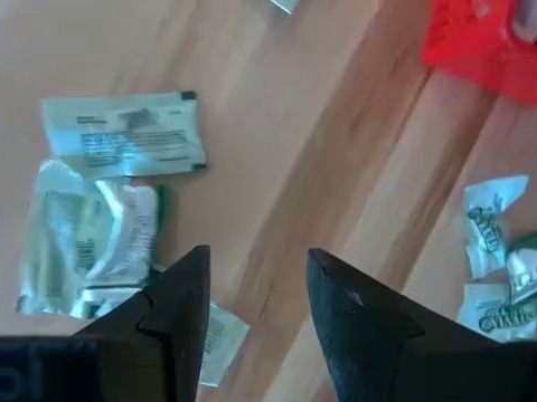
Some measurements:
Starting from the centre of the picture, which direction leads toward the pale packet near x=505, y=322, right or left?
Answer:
Right
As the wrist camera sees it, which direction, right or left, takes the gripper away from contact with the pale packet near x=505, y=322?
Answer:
Left
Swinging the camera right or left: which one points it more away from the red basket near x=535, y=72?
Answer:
Left
